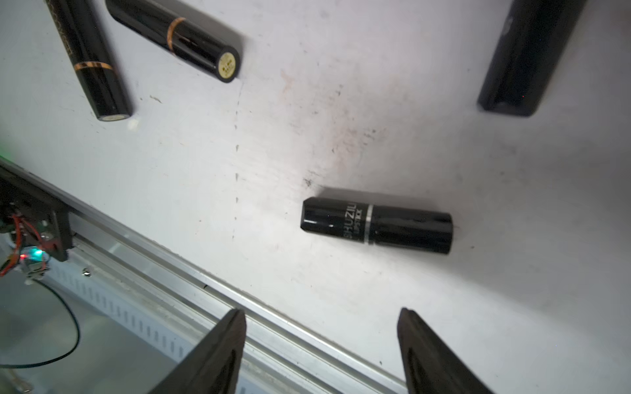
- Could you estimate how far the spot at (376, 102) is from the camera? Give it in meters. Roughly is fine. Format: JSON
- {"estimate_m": 0.11}
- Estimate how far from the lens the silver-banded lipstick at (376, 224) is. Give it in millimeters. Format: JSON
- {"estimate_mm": 111}
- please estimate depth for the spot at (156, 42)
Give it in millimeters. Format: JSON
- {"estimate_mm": 124}
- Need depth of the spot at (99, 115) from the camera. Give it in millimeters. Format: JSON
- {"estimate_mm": 151}
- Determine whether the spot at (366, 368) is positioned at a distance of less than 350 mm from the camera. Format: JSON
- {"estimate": true}
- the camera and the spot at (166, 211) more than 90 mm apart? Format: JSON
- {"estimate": true}
